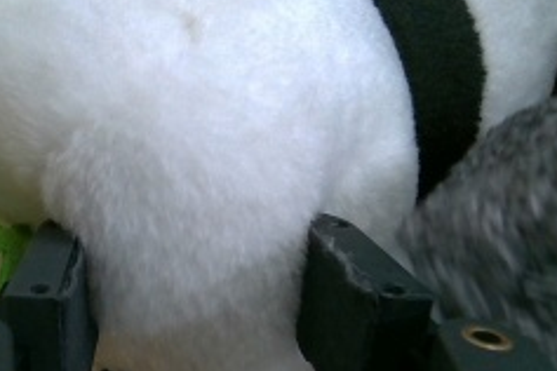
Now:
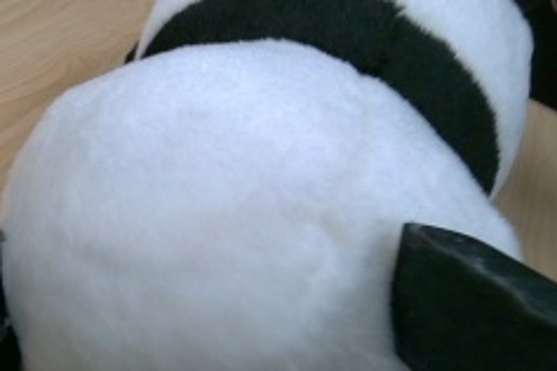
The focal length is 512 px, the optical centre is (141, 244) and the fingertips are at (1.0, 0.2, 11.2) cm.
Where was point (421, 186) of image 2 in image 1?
[322, 54]
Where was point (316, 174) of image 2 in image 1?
out of view
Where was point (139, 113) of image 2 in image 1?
out of view
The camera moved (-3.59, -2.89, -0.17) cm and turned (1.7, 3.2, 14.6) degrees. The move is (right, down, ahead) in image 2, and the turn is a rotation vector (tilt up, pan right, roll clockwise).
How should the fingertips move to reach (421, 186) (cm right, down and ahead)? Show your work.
Same point in image 1: (322, 54)
Lens distortion: small
Corrected for the turn = (322, 54) rotated by (-1.7, -3.2, -14.6) degrees = (239, 39)
Disparity in x = 239 - 421 = -182 px
Pixels from centre = 239 - 141 = 98 px
Depth = (focal length * move right - pixels from centre * move ahead) / disparity = (512 * (-3.59) - 98 * (-0.17)) / (-182) = (-1838.08 - (-16.66)) / (-182) = -1821.42 / (-182) = 10.0 cm
Right of the camera = (x - centre x) * depth / focal length = (421 - 141) * 10.0 / 512 = 5.5 cm
Down from the camera = (y - centre y) * depth / focal length = (186 - 244) * 10.0 / 512 = -1.1 cm
From the fingertips = (right, down, depth) - fingertips = (5.5, -1.1, 10.0) - (1.0, 0.2, 11.2) = (4.5, -1.3, -1.2) cm
Between the fingers? maybe
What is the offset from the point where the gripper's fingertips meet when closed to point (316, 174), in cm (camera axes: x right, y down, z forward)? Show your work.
Same point in image 1: out of view, so can't triangulate
Depth ~ 8.8 cm
Right of the camera = (x - centre x) * depth / focal length = (316 - 141) * 8.8 / 512 = 3.0 cm
Down from the camera = (y - centre y) * depth / focal length = (174 - 244) * 8.8 / 512 = -1.2 cm
From the fingertips = (right, down, depth) - fingertips = (3.0, -1.2, 8.8) - (1.0, 0.2, 11.2) = (2.0, -1.4, -2.4) cm
Between the fingers? no
